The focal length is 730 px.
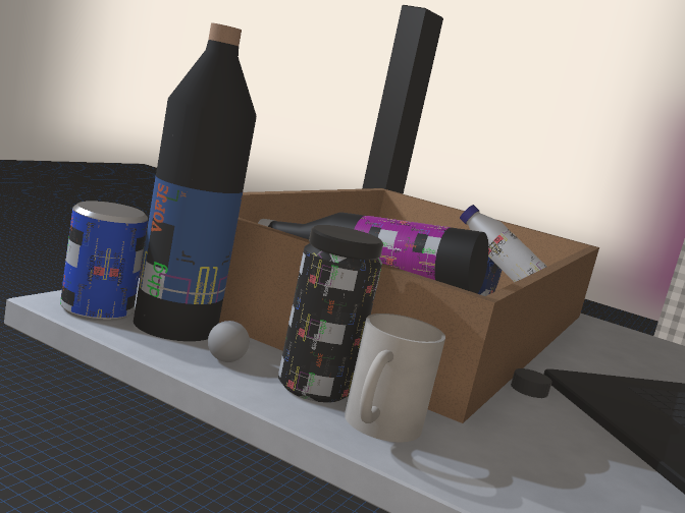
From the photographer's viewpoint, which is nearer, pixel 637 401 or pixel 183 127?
pixel 183 127

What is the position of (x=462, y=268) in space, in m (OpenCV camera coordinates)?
(0.134, 0.013, 0.823)

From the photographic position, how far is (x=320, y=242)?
0.639m

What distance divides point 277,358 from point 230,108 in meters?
0.253

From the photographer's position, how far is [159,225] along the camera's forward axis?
0.719 metres

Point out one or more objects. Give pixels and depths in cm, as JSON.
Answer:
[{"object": "ball", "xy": [228, 341], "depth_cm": 69.0}, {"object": "can", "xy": [103, 261], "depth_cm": 72.7}, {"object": "cap", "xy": [531, 383], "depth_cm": 79.2}, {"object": "bottle", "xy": [504, 245], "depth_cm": 108.0}]

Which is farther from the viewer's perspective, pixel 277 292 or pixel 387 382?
pixel 277 292

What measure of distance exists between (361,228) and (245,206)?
17.2 cm

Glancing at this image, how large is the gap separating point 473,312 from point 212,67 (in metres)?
0.337

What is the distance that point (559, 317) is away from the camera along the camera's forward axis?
101.9cm

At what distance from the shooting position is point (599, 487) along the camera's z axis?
2.021 feet

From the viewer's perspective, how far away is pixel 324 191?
1.145 m

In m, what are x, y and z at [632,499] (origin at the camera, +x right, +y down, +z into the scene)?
(0.240, 0.201, 0.606)

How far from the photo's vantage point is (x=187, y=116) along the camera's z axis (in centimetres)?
69.1

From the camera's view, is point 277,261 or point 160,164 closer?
point 160,164

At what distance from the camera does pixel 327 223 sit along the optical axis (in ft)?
2.977

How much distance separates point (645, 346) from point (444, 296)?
0.574 meters

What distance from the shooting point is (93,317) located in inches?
29.10
